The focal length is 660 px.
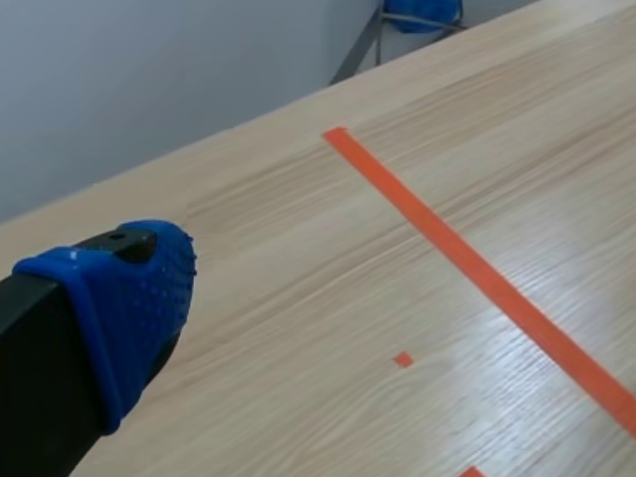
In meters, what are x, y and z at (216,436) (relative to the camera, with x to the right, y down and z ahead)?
(-0.058, 0.115, 0.396)

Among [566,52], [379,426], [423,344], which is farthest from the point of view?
[566,52]

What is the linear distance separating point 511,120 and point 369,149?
0.130 metres

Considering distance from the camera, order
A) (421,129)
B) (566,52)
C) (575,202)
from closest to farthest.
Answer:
(575,202), (421,129), (566,52)

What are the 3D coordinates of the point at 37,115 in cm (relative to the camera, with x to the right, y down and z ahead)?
(-39.9, -17.8, 99.8)

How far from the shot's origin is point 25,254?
20.63 inches

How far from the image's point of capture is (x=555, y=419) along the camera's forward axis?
14.42 inches

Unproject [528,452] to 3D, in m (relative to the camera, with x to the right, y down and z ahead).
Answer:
(0.117, 0.120, 0.356)

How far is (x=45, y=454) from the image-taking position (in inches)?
3.50

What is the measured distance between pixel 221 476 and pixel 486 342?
17.6cm

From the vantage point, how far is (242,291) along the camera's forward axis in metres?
0.470

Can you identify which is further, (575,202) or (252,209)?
(252,209)

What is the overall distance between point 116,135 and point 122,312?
1.081 meters

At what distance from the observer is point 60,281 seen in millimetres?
92

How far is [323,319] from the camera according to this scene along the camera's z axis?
443 mm

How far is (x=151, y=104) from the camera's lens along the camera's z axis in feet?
3.835

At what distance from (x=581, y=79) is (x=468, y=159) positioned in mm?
164

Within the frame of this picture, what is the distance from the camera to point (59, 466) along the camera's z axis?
0.302ft

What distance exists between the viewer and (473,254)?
462mm

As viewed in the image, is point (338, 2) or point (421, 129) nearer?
point (421, 129)

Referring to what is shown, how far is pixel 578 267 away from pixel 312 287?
186 mm
